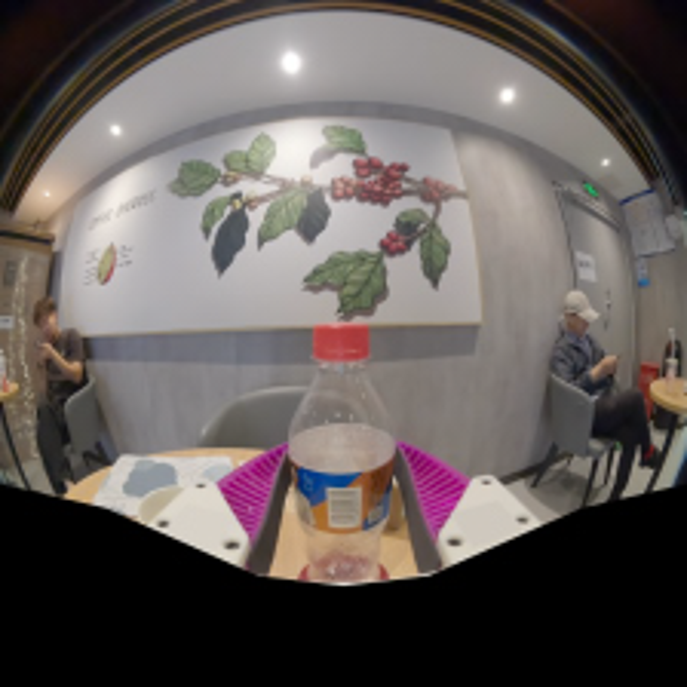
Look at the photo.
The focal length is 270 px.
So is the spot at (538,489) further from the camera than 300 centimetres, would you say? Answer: No
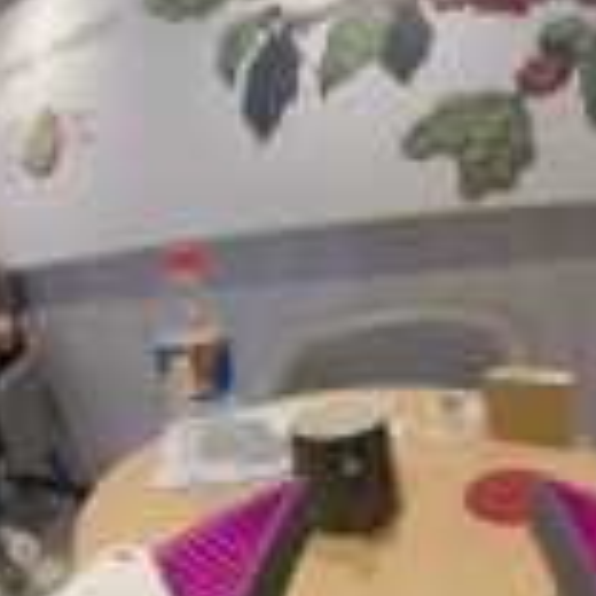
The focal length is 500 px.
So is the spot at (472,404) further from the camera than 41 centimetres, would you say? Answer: Yes
